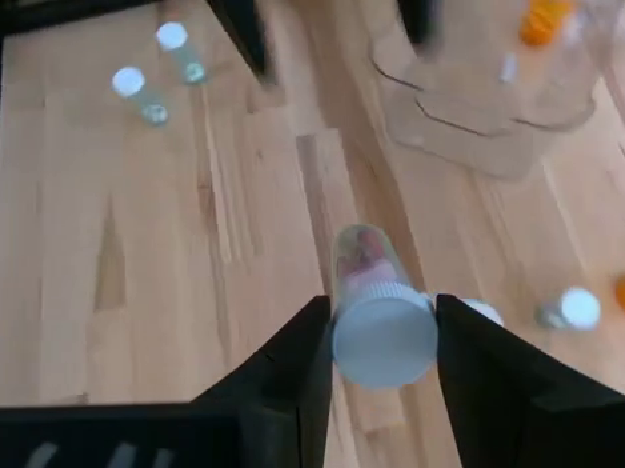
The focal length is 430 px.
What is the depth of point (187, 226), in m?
0.41
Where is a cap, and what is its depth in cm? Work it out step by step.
Location: (387, 331)
Opposite edges: (385, 283), (385, 387)
Size in pixels = 387 - 283 = 104 px
Physical size: about 2.5 cm
Depth = focal length * physical size / size in pixels = 430 * 2.5 / 104 = 10.3 cm
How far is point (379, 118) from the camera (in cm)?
42.6
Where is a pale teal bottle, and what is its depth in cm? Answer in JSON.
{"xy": [171, 35], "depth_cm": 40.5}
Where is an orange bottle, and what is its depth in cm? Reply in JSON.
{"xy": [541, 31], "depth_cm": 41.9}
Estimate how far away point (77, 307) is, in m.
0.39
